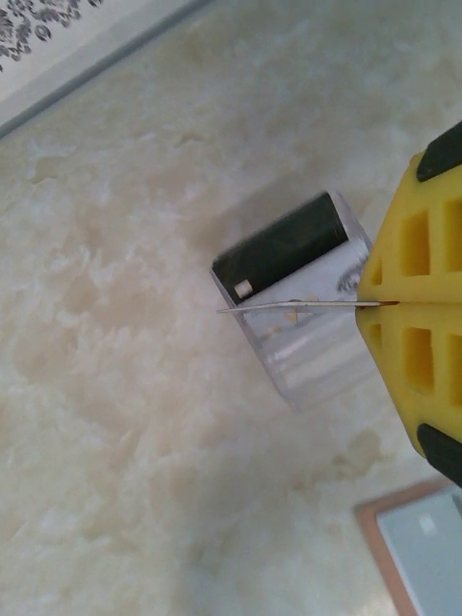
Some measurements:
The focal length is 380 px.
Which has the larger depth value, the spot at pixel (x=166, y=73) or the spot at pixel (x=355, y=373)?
Of the spot at pixel (x=166, y=73) and the spot at pixel (x=355, y=373), the one with the larger depth is the spot at pixel (x=166, y=73).
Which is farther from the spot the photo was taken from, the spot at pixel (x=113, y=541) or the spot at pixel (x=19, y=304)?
Looking at the spot at pixel (x=113, y=541) and the spot at pixel (x=19, y=304), the one further back is the spot at pixel (x=19, y=304).
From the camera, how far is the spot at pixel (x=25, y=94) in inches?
The spot at pixel (x=25, y=94) appears at a camera distance of 15.8 inches.
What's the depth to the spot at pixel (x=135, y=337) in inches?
By my estimate, the spot at pixel (x=135, y=337) is 13.2 inches from the camera.
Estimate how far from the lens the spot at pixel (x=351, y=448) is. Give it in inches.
Seen from the camera, the spot at pixel (x=351, y=448) lies at a depth of 11.1 inches.
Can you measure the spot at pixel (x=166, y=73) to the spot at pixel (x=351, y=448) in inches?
Straight-line distance, the spot at pixel (x=166, y=73) to the spot at pixel (x=351, y=448): 15.1 inches.
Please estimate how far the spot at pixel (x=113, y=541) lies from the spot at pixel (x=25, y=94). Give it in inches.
In the real scene, the spot at pixel (x=113, y=541) and the spot at pixel (x=25, y=94) are separated by 17.7 inches, point to point.
